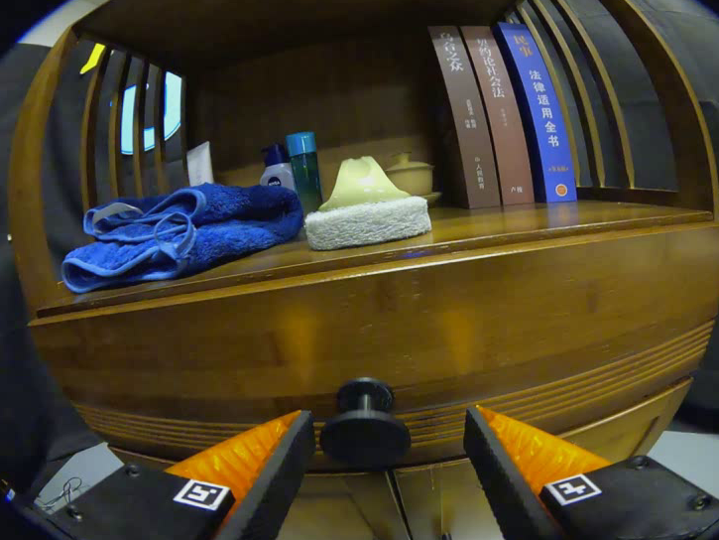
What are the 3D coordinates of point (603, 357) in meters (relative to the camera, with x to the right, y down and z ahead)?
(0.126, 0.051, 0.128)

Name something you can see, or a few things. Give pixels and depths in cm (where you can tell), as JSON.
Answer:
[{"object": "yellow lidded pot", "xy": [412, 176], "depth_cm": 36.7}, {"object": "countertop", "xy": [539, 218]}, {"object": "round black knob", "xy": [365, 430], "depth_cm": 10.9}, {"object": "crumpled blue towel", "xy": [181, 233]}]

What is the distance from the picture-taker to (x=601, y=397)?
0.435 ft

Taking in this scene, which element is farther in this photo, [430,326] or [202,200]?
[202,200]

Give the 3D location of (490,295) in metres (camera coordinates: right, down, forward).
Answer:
(0.053, 0.012, 0.125)

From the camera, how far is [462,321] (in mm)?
128

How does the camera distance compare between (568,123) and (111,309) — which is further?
(568,123)

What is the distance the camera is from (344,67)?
1.389 ft

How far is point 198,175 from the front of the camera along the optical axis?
0.402m

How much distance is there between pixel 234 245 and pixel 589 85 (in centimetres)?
39.2

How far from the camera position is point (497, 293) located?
12.5 cm

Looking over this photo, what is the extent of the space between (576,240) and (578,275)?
18 millimetres

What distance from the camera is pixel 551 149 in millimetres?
272

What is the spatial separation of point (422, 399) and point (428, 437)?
3.0 cm

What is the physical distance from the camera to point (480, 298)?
126mm

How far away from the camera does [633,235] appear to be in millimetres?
115

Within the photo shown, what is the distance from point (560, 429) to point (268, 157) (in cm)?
47.2
